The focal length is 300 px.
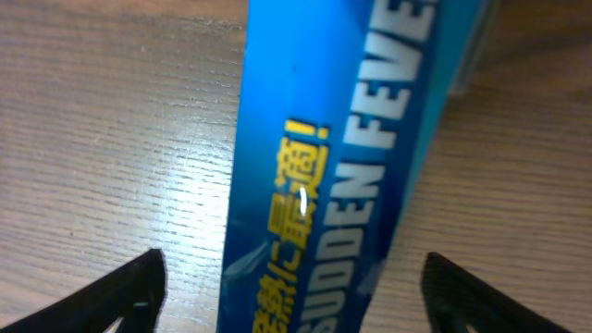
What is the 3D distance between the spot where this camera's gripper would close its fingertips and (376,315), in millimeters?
101

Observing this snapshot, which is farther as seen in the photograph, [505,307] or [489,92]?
[489,92]

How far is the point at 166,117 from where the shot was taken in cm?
14.4

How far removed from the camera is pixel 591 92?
0.403 feet

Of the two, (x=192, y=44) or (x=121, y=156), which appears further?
(x=121, y=156)

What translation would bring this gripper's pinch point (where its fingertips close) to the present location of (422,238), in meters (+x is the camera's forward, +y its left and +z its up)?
(0.056, -0.065, -0.002)

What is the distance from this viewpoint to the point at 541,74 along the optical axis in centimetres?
12.2

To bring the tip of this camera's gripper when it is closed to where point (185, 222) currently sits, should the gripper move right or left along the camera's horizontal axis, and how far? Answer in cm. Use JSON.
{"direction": "left", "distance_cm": 5.8}

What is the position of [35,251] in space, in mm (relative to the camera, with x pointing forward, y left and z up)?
(178, 155, -52)

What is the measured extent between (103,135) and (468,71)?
0.567 feet

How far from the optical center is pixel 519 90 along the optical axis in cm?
12.5

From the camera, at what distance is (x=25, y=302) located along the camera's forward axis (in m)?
0.192

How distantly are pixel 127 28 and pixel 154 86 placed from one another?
2.7 cm

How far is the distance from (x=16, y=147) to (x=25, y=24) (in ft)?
0.209

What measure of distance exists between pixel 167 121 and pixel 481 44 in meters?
0.142

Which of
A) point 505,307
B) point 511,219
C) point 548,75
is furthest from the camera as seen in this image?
point 511,219

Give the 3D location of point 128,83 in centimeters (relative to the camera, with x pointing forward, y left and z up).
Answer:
(14.0, 7.8, 3.8)

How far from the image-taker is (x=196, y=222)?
161 millimetres

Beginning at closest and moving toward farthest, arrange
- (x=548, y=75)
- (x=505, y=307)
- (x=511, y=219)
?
(x=505, y=307) < (x=548, y=75) < (x=511, y=219)

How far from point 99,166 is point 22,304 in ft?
0.402

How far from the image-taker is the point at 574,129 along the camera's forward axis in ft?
0.419

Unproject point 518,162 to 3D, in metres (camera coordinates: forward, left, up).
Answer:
(0.134, -0.102, 0.001)

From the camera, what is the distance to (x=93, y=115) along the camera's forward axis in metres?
0.147

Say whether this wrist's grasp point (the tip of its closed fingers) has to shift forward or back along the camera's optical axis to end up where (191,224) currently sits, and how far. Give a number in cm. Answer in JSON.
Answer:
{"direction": "forward", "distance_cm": 6.7}

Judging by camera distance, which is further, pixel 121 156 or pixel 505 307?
pixel 121 156

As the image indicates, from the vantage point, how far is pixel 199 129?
0.144m

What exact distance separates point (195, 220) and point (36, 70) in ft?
0.344
